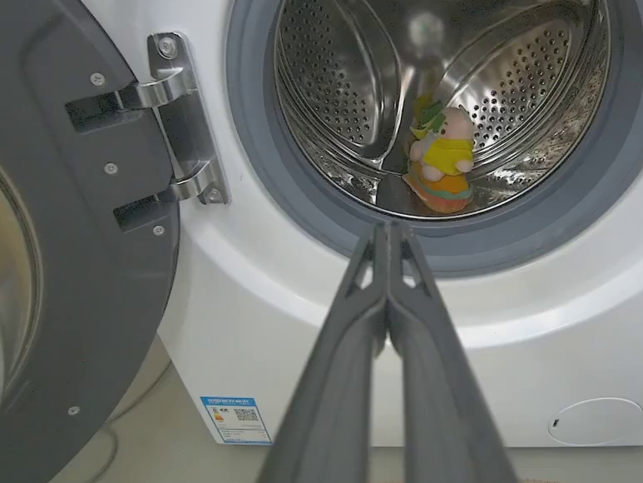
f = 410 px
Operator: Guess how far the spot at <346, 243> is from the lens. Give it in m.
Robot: The depth is 0.390 m.
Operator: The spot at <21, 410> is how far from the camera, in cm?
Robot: Looks like 33.7 cm.
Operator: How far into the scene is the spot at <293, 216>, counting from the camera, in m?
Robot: Somewhere near 0.382 m.
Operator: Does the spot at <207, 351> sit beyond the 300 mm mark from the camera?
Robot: yes
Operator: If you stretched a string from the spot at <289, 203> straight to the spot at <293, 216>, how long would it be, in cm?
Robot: Approximately 1.5 cm.
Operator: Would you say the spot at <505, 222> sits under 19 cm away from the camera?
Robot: no
